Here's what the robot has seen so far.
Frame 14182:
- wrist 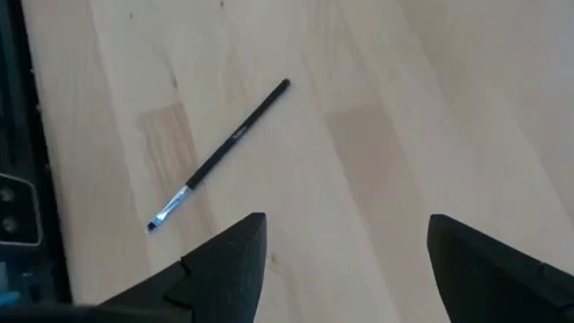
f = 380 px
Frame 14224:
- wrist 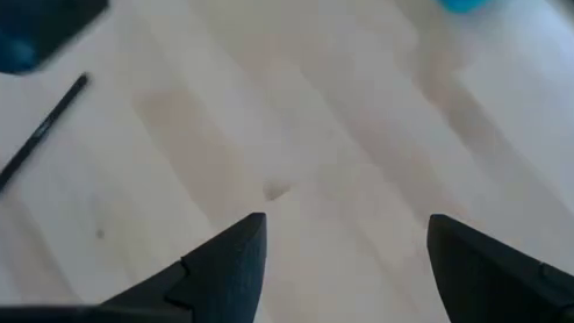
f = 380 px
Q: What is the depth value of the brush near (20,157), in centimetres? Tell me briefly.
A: Maybe 27.8 centimetres.
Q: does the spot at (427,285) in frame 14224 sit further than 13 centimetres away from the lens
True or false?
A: True.
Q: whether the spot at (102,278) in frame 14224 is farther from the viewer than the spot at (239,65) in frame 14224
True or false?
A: False.
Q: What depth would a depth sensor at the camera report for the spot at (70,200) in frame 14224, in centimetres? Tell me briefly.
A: Somewhere near 27.5 centimetres.
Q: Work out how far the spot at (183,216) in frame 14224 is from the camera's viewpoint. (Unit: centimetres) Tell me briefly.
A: Depth: 28.3 centimetres.
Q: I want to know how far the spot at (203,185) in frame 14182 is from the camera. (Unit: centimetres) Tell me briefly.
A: 26.3 centimetres or so.
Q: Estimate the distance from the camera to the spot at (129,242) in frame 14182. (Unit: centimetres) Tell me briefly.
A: Depth: 25.3 centimetres.
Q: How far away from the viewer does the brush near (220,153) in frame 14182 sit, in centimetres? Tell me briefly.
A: Its depth is about 26.6 centimetres.
